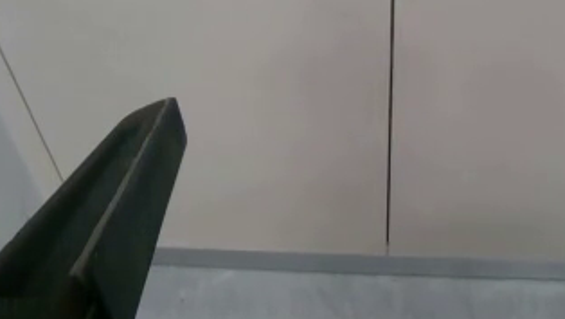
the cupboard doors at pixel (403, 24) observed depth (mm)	530
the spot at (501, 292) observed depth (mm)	811
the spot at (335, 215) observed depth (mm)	717
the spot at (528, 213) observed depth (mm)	668
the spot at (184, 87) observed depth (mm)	619
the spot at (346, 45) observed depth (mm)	556
